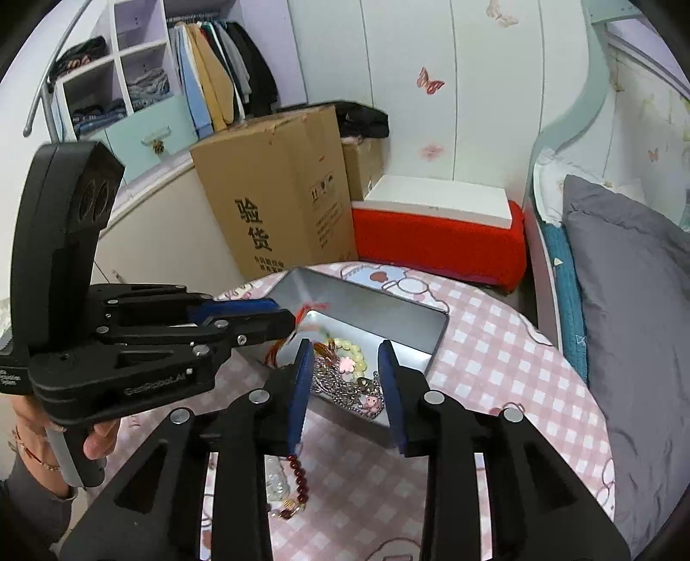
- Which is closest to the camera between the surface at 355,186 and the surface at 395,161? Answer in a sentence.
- I'd say the surface at 355,186.
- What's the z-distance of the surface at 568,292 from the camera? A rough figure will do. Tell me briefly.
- Maybe 55 cm.
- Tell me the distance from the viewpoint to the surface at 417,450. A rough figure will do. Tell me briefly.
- Approximately 6 cm.
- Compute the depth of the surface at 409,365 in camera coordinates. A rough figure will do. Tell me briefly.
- Roughly 22 cm.
